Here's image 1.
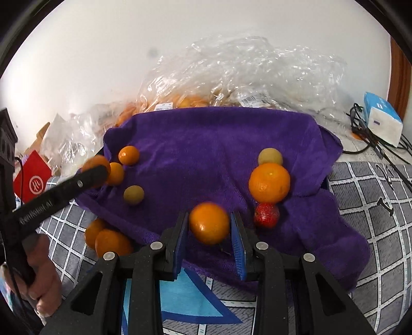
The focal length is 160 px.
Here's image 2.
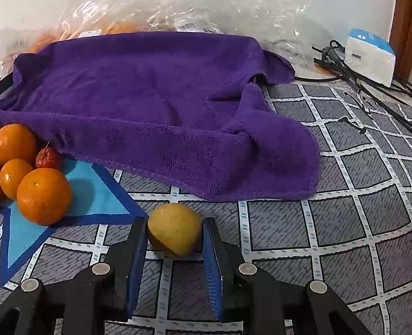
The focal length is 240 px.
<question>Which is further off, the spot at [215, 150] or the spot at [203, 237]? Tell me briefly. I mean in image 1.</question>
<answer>The spot at [215, 150], by depth.</answer>
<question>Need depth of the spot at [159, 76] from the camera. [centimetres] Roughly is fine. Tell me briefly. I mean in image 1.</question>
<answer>29 cm.</answer>
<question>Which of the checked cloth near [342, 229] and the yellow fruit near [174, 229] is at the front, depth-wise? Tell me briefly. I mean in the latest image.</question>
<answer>The nearer one is the yellow fruit.</answer>
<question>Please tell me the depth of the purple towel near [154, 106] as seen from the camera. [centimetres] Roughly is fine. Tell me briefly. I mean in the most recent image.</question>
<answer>About 20 cm.</answer>
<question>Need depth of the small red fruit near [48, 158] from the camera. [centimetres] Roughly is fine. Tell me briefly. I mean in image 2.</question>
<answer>About 15 cm.</answer>
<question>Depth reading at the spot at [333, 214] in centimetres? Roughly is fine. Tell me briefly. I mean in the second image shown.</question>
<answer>14 cm, roughly.</answer>
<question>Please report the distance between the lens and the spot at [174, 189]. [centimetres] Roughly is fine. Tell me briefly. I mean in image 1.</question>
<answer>18 cm.</answer>
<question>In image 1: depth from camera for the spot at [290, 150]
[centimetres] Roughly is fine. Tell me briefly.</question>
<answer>Maybe 18 cm.</answer>
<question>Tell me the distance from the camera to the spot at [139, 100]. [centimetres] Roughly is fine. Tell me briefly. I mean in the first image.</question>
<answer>That's 32 cm.</answer>
